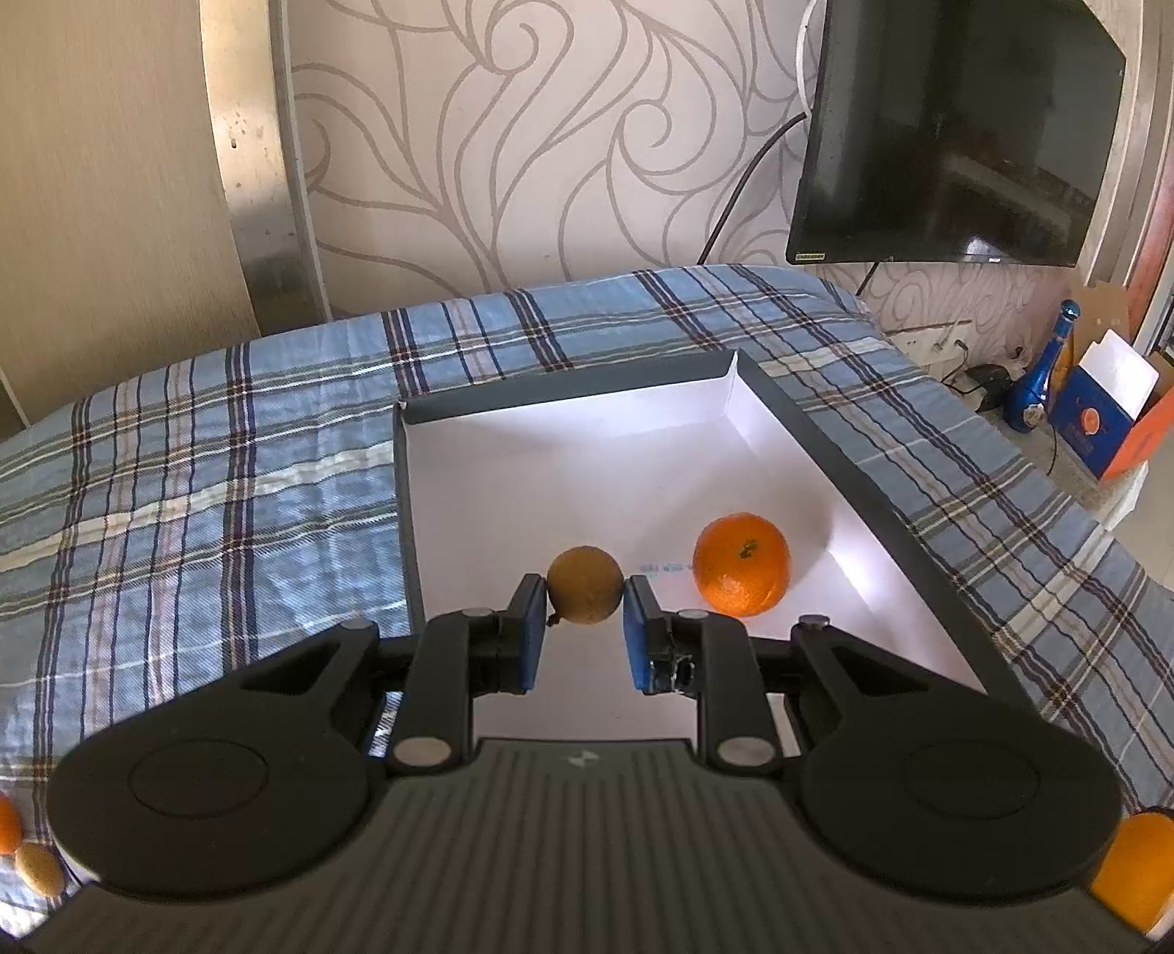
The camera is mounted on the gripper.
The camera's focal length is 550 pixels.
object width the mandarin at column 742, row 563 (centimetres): 3.7
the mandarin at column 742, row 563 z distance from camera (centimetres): 18.1
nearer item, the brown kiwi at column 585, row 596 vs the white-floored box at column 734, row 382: brown kiwi
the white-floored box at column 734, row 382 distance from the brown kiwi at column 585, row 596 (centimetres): 16.8
